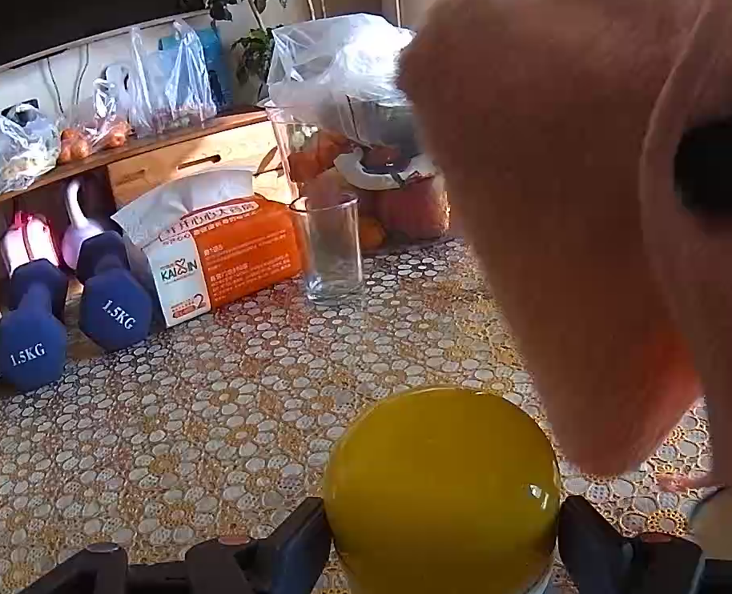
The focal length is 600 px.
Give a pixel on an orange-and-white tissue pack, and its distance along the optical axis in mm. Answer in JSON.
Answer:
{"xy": [219, 256], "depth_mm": 487}

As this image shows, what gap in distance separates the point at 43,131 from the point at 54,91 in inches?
13.09

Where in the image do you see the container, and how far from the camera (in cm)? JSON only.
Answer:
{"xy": [451, 553], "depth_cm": 11.1}

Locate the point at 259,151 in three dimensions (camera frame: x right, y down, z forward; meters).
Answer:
(-0.313, -0.421, 1.685)

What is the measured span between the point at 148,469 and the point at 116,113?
5.153ft

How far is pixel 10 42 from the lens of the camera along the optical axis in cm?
147.1

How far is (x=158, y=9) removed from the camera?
63.21 inches

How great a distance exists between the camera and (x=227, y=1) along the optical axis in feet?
5.267

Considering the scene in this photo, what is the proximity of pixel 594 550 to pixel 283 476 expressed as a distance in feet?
0.754

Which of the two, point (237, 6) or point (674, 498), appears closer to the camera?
point (674, 498)

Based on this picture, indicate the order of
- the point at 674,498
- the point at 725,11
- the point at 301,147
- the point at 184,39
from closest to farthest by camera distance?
the point at 725,11
the point at 674,498
the point at 301,147
the point at 184,39

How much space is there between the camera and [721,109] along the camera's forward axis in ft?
0.330

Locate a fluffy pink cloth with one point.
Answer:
(652, 217)

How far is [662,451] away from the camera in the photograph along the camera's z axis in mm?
280

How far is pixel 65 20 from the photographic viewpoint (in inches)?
59.78

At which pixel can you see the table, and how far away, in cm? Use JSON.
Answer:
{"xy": [210, 410], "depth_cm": 37.3}

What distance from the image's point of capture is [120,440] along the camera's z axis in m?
0.354

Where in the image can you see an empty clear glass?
(331, 245)

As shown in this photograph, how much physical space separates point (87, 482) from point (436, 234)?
15.36 inches

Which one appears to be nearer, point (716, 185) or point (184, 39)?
point (716, 185)

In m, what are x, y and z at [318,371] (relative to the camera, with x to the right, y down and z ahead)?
(-0.032, 0.049, 0.397)

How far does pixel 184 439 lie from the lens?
34.8cm
